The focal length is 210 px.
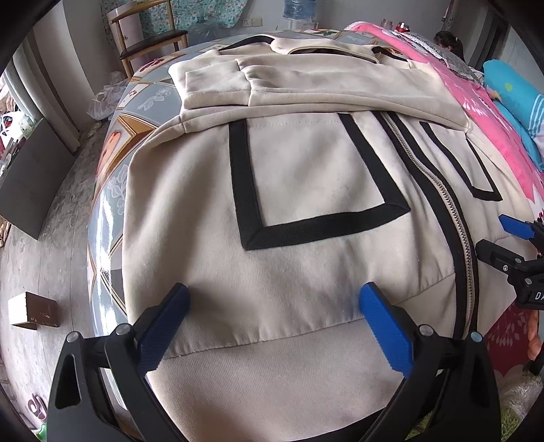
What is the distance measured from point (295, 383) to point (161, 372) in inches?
2.90

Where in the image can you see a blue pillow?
[516, 101]

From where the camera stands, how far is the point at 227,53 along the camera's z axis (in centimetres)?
23.9

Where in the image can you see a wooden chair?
(149, 37)

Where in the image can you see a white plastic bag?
(105, 101)

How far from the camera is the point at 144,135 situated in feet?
0.572

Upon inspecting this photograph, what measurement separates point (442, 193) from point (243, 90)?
0.647 ft

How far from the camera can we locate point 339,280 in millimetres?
108

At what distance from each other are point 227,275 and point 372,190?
0.112 metres

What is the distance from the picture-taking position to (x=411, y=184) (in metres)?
0.132

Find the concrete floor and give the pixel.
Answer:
(37, 272)

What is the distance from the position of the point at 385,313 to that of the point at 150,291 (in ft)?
0.399

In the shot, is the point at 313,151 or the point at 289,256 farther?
the point at 313,151

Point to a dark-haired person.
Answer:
[450, 39]

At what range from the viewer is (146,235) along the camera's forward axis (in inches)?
4.60

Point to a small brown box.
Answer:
[32, 314]

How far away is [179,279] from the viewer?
10.8cm

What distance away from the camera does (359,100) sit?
0.175 meters

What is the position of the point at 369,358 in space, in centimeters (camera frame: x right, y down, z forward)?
(5.5, 7.4, 9.3)

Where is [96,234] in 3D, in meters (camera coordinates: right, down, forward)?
(-0.156, 0.005, 0.136)

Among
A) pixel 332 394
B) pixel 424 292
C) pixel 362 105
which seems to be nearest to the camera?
pixel 332 394

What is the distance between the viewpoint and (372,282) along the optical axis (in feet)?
0.339

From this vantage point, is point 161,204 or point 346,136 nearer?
point 161,204
